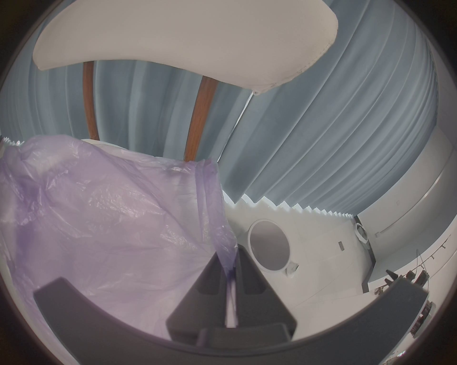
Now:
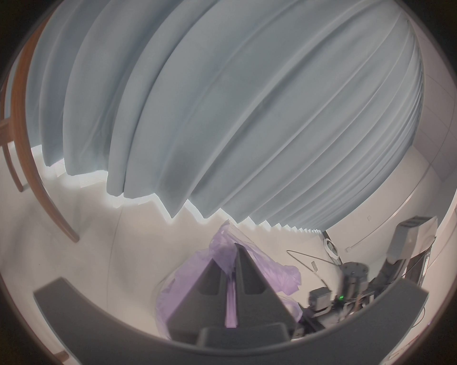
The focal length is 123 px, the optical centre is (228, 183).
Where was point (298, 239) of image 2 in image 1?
[327, 221]
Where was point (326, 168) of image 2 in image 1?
[341, 162]
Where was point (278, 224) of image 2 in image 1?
[309, 207]
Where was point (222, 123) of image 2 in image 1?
[267, 149]
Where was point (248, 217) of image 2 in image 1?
[284, 201]
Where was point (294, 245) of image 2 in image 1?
[323, 225]
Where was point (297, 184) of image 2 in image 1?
[319, 175]
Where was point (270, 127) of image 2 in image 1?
[295, 143]
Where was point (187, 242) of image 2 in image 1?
[245, 219]
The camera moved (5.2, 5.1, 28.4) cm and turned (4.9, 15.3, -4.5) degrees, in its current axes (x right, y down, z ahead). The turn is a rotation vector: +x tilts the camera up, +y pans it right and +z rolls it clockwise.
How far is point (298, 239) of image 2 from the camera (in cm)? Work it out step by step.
Same point in image 1: (327, 221)
Lens distortion: too large to triangulate
Depth: about 112.9 cm
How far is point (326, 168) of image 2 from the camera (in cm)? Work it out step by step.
Same point in image 1: (341, 162)
Lens distortion: too large to triangulate
Depth: about 53.6 cm
